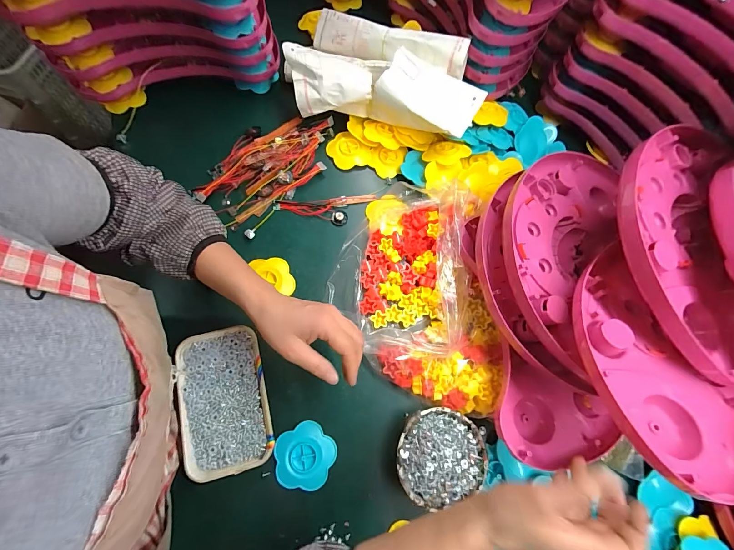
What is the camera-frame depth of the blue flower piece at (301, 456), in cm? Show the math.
Edges: (305, 420), (305, 491)
Physical span parallel to the image plane: about 9.3 cm
Span in the image = 491 - 420 = 71 px
Focal length: about 310 px
Depth = focal length * physical span / span in the image = 310 * 9.3 / 71 = 40.6 cm
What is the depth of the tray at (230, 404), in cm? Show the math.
Edges: (209, 332), (233, 475)
Physical span parallel to the image plane: about 19.3 cm
Span in the image = sqrt((233 - 209)^2 + (475 - 332)^2) = 145 px
Depth = focal length * physical span / span in the image = 310 * 19.3 / 145 = 41.3 cm
